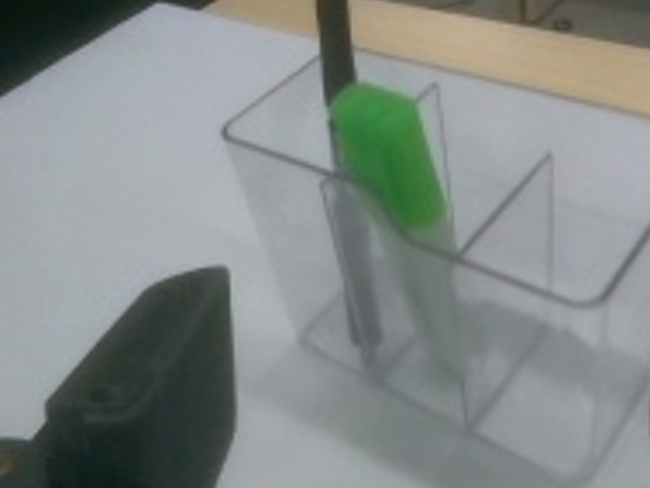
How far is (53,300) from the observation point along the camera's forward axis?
1.151 feet

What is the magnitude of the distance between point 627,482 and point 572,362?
0.219ft

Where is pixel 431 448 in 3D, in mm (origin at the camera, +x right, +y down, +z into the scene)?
(37, 71, 253)

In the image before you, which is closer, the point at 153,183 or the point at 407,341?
the point at 407,341

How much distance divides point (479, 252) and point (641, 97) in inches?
10.24

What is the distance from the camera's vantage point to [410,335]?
23.8cm

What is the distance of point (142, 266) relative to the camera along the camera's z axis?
35.7cm

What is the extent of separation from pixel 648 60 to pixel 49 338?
36.9 centimetres

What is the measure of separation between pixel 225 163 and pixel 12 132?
15.9 centimetres

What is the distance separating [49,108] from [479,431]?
365mm

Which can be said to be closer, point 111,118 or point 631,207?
point 631,207

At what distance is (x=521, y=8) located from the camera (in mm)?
1768

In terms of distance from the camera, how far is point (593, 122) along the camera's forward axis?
213 millimetres

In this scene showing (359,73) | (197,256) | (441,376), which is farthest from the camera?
(197,256)

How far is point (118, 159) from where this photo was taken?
43.0cm

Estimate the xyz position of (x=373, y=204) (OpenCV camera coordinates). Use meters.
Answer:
(0.014, -0.011, 0.208)

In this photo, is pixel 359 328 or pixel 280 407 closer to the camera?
pixel 359 328

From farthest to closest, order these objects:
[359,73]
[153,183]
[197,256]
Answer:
[153,183], [197,256], [359,73]

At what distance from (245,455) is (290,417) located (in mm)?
21

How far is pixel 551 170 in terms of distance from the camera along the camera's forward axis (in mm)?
230

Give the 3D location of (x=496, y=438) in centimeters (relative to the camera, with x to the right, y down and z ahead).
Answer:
(5.8, 6.5, 24.5)

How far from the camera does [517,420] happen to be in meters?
0.228

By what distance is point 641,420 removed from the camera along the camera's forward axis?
24.4cm
